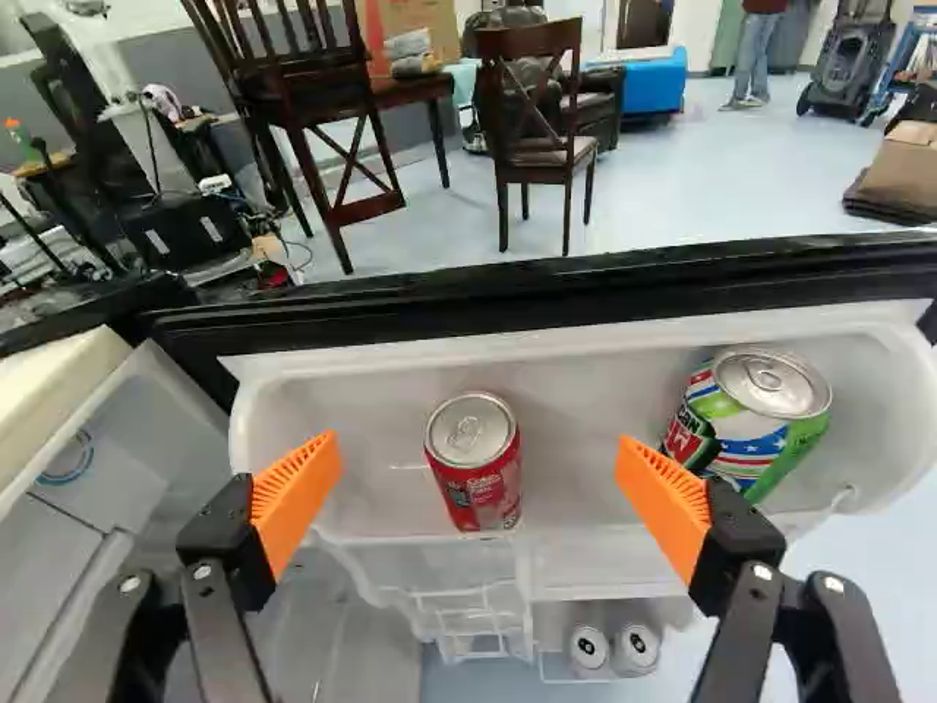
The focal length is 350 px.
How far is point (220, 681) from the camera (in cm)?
7.5
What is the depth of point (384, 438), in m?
0.26
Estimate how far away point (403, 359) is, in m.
0.20
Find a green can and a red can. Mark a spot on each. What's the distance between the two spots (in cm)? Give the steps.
Green can: pixel (745, 418), depth ≈ 17.4 cm
Red can: pixel (478, 465), depth ≈ 18.5 cm
Offset in the image plane ≈ 13.6 cm
Depth offset = 18.5 − 17.4 = 1.1 cm
Total distance = √(offset in the image plane² + depth offset²) = √(13.6² + 1.1²) = 13.6 cm
